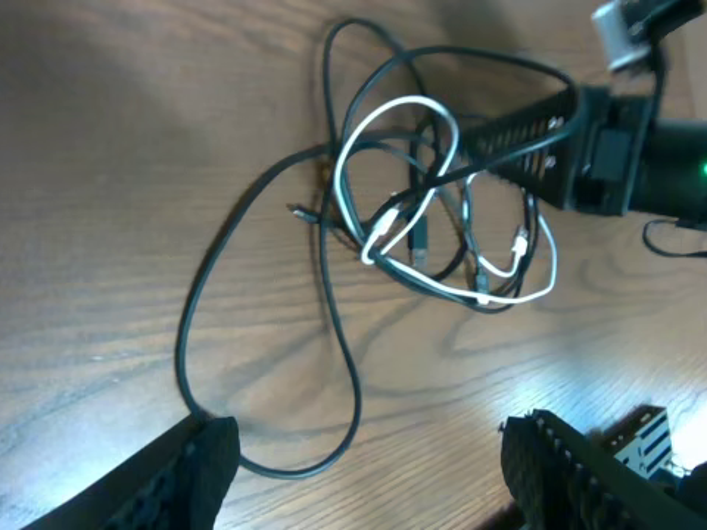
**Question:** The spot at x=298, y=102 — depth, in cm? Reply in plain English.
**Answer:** The spot at x=298, y=102 lies at roughly 32.5 centimetres from the camera.

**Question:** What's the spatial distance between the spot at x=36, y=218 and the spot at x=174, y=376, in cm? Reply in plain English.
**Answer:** The actual distance between the spot at x=36, y=218 and the spot at x=174, y=376 is close to 10.3 centimetres.

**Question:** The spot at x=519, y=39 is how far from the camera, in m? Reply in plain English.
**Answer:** Measured from the camera, the spot at x=519, y=39 is 0.494 metres away.

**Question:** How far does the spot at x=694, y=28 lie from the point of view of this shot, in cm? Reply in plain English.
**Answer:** The spot at x=694, y=28 appears at a camera distance of 78.2 centimetres.

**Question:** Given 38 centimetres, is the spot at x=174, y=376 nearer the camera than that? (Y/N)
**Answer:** Y

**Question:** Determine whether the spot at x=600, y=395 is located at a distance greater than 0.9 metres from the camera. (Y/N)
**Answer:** N

